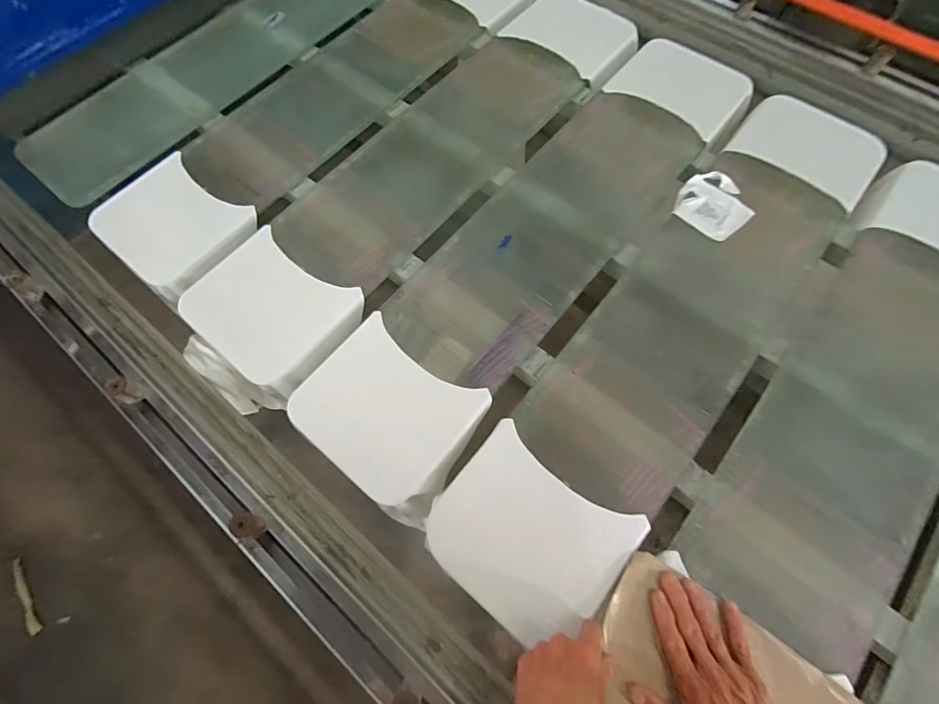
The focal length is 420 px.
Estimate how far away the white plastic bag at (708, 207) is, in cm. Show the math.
Opposite edges: (684, 184), (744, 225)
Physical size: about 10.9 cm
Size in pixels = sqrt((744 - 684)^2 + (225 - 184)^2) = 73 px
Distance = focal length * physical size / size in pixels = 420 * 10.9 / 73 = 62.7 cm
